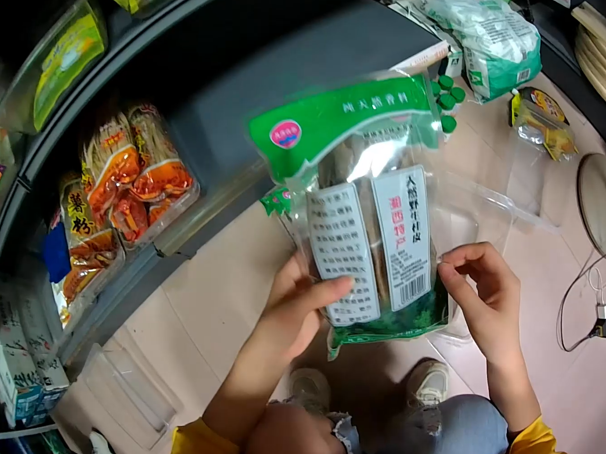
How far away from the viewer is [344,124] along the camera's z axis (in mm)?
168

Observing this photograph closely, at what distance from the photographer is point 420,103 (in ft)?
0.549

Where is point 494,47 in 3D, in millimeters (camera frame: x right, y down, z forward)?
(504, -494, 502)

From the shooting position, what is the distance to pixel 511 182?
599mm

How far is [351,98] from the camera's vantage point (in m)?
0.168

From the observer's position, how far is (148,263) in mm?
563

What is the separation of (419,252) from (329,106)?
0.125 m

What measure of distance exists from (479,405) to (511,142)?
754mm

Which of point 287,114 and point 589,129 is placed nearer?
point 287,114

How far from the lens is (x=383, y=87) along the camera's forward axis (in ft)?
0.545

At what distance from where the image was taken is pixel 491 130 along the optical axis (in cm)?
65.2

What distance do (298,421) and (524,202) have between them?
0.742 meters

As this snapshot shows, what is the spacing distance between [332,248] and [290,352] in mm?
110

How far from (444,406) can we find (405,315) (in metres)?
0.138

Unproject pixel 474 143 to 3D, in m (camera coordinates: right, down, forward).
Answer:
(0.483, -0.240, 0.654)

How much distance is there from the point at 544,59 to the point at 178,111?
165.6 cm

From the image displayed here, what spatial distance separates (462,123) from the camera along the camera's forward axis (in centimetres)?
67.7

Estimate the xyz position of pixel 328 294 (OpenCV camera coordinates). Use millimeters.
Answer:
(17, 47, 192)

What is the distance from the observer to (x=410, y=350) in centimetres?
55.2
